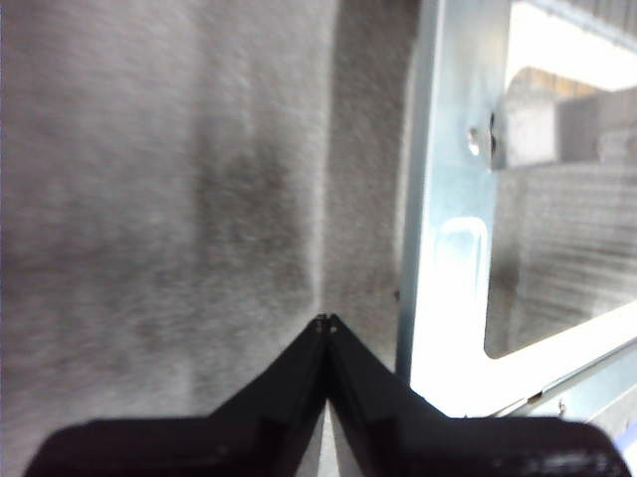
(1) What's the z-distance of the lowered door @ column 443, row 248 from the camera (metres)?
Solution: Roughly 0.112 metres
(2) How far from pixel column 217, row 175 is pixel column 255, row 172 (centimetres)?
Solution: Roughly 1.1 centimetres
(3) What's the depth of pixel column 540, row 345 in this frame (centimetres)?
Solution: Roughly 15.5 centimetres
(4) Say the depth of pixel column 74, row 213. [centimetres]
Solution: Roughly 10.1 centimetres
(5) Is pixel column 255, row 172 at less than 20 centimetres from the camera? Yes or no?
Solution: Yes
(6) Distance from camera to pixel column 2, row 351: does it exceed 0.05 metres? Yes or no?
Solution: Yes
